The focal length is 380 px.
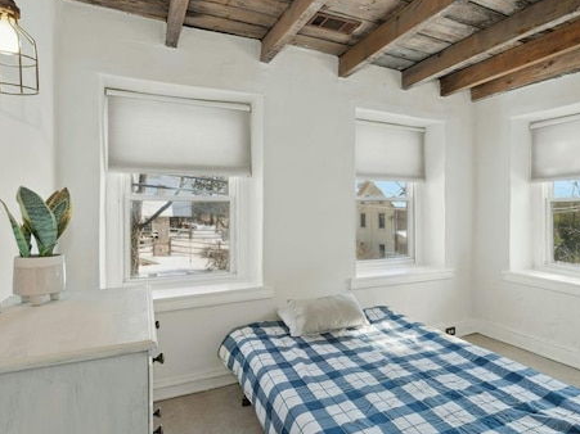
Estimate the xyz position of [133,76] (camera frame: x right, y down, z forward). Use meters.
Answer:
(-0.96, -0.87, 2.55)

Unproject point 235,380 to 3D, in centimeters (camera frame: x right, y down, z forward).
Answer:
(-38, 118, 274)

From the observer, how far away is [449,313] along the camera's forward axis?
138 inches

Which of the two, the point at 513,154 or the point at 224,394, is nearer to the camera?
the point at 224,394

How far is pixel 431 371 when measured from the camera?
1903 millimetres

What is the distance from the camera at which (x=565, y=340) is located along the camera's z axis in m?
2.81

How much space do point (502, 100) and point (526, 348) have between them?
223 centimetres

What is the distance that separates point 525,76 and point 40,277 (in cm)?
348

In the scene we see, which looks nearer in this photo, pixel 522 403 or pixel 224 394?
pixel 522 403

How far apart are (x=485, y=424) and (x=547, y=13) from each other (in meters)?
2.21

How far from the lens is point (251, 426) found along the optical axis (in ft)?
7.15

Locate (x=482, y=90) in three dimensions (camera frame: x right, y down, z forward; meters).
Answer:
(1.80, -1.17, 3.45)

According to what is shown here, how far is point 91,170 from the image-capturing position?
2.45 metres

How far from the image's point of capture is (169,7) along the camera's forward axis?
2.43 metres

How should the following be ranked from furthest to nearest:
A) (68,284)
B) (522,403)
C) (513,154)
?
(513,154) → (68,284) → (522,403)

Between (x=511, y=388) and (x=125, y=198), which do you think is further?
(x=125, y=198)

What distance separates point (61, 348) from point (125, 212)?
2001 millimetres

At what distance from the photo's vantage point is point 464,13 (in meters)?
2.37

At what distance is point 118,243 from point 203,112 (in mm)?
1081

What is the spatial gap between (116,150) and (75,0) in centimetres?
87

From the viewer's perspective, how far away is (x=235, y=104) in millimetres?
2884

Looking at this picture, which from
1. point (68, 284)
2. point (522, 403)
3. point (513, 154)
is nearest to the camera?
point (522, 403)

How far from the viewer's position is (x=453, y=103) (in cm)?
354
